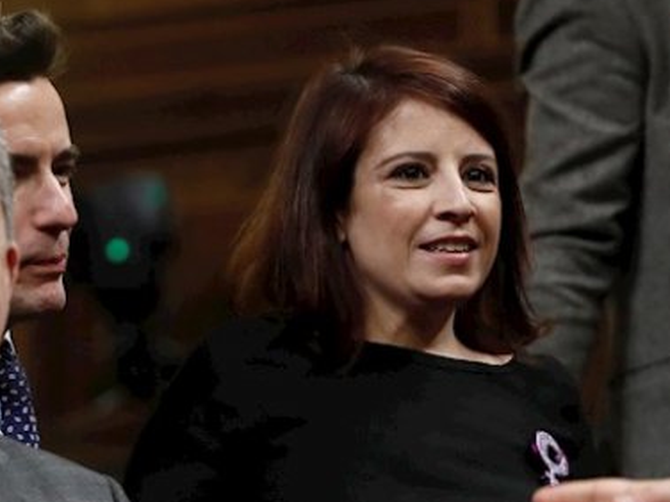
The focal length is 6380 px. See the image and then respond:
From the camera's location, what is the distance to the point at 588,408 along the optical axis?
9.55 m

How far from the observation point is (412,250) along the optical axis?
264 inches

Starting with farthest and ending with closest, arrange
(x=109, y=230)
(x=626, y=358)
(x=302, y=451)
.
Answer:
(x=109, y=230) → (x=626, y=358) → (x=302, y=451)

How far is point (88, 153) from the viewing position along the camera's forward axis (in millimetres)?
13025

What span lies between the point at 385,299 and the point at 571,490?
6.65ft

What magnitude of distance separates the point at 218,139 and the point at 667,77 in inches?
203

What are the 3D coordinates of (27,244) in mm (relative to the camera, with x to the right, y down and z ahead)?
(-311, -6, 6454)

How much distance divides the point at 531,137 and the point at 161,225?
12.9ft

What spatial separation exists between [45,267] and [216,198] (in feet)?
20.4

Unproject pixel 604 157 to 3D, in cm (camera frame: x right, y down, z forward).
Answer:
(32, -11, 751)

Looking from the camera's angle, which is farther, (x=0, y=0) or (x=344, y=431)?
(x=0, y=0)

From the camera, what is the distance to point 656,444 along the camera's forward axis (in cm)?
741

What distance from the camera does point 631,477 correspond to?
24.7 ft

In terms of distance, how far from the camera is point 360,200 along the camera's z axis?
22.3 ft

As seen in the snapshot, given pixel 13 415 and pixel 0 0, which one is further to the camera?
pixel 0 0

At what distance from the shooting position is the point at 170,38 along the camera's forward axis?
12861mm

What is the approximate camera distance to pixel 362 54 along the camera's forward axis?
7.07 metres

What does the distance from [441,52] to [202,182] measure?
43.4 inches

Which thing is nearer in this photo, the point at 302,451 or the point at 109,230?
the point at 302,451

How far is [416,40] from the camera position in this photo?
12.1m

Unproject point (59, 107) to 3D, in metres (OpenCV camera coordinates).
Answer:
(-0.29, -0.15, 6.62)

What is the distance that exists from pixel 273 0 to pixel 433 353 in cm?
592

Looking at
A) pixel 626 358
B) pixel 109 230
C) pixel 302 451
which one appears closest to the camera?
pixel 302 451
